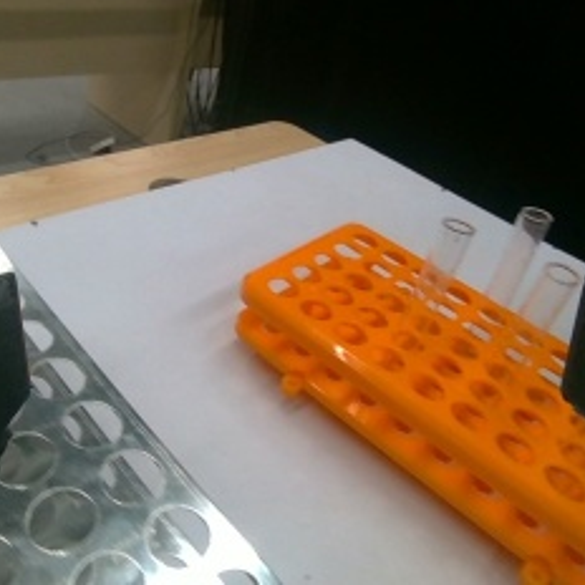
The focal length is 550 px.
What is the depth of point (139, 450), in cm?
17.6
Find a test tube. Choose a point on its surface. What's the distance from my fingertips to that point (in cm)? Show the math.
Where the fingertips would meet: pixel (285, 291), depth ≈ 11.2 cm
Test tube: pixel (533, 225), depth ≈ 28.0 cm
Ahead = object depth - fingertip depth = 28.0 - 11.2 = 16.8 cm
Right of the fingertips ≈ 14.3 cm
Down from the fingertips ≈ -3.1 cm
Distance = sqrt(ahead^2 + right^2 + down^2) = sqrt(16.8^2 + 14.3^2 + (-3.1)^2) = 22.3 cm
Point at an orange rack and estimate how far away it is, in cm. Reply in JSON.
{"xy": [434, 376], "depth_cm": 26.7}
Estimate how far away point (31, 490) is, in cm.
15.6
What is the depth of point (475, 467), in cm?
23.9
